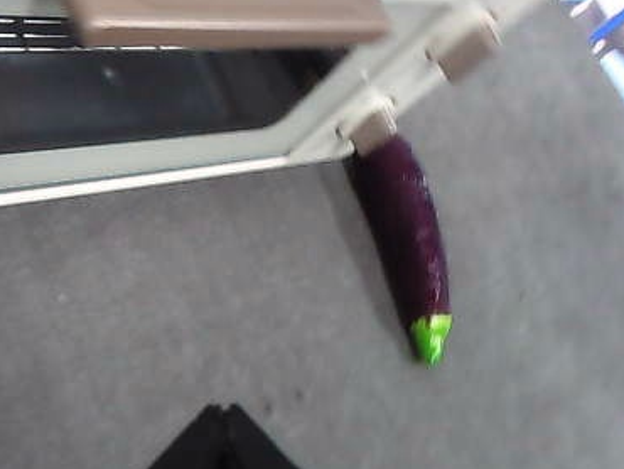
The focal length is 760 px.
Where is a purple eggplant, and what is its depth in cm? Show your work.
Position in the image: (390, 181)
Opposite edges: (384, 258), (440, 239)
Size in pixels = √((440 − 384)² + (258 − 239)²) = 59 px
True size ≈ 3.8 cm
Depth = focal length × true size ÷ size in pixels = 760 × 3.8 ÷ 59 = 48.9 cm
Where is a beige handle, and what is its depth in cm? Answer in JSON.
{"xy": [120, 4], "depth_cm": 22.1}
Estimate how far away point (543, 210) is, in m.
0.654
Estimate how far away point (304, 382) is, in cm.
44.5
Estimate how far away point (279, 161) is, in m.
0.465
